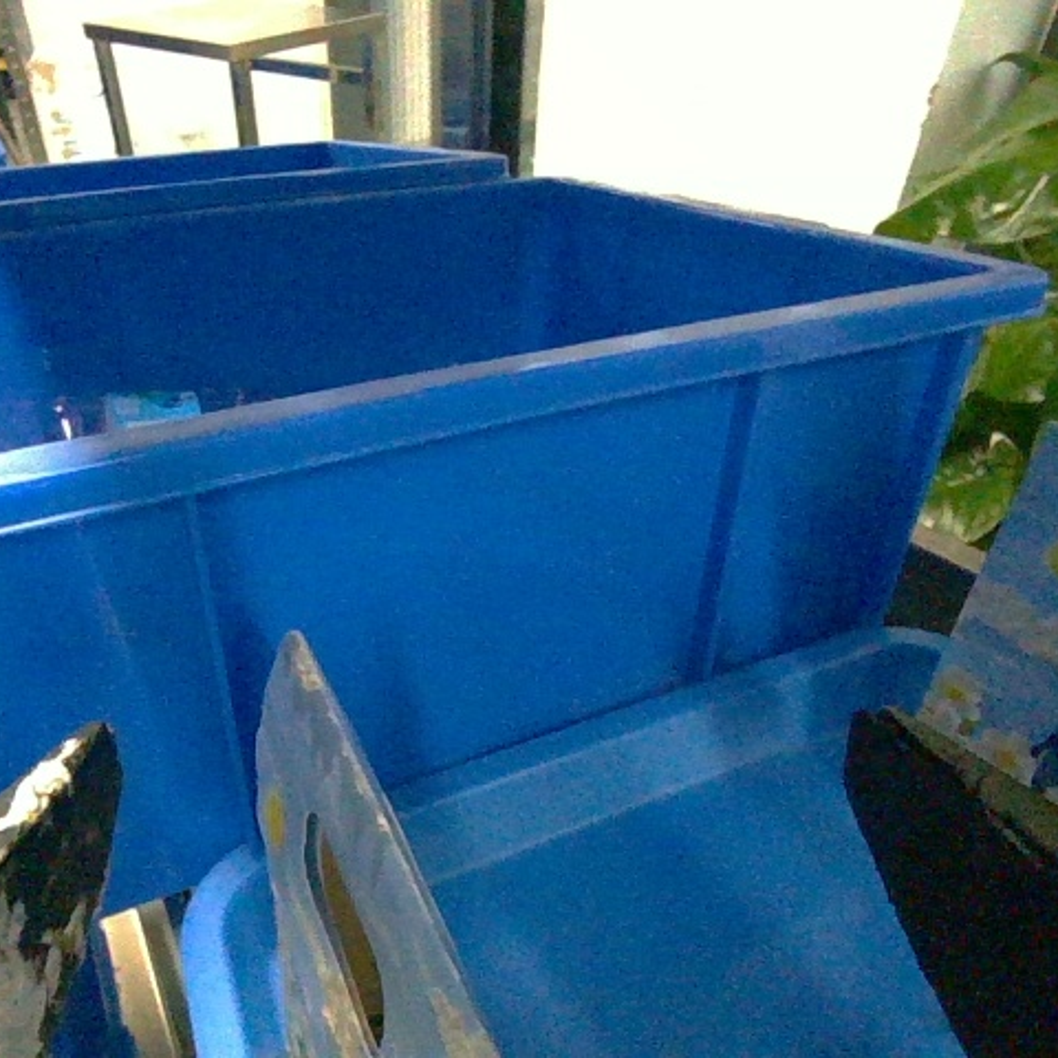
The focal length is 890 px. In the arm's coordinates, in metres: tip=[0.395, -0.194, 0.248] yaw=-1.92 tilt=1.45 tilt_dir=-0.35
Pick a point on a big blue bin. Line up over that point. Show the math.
Big blue bin: pixel (574, 452)
Going straight down, the gripper lands at: (477, 951)
Offset right in the image ≈ 0.043 m
Offset up in the image ≈ 0.174 m
Image right, in the arm's axes = (cos(yaw), sin(yaw)) = (cos(-1.92), sin(-1.92)) = (-0.342, -0.940)
Image up, in the arm's axes = (-sin(yaw), cos(yaw)) = (0.940, -0.342)
Move = offset right · image right + offset up · image up = 0.043 · (-0.342, -0.940) + 0.174 · (0.940, -0.342) = (0.149, -0.100) m
Goal = tip + move = (0.395, -0.194) + (0.149, -0.100) = (0.544, -0.294) m
Length of the move = √(0.149² + (-0.100)²) = 0.179 m
Already lined up (within 0.02 m)? 0.179 ≥ 0.02, so no
